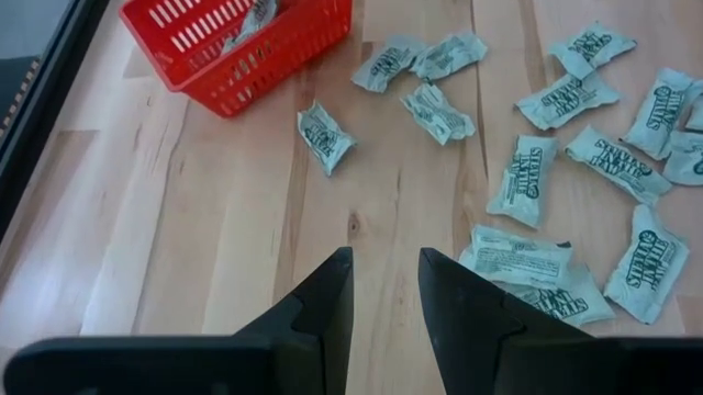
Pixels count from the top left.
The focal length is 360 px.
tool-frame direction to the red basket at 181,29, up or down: up
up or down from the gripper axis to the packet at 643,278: down
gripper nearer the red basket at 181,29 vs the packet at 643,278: the packet
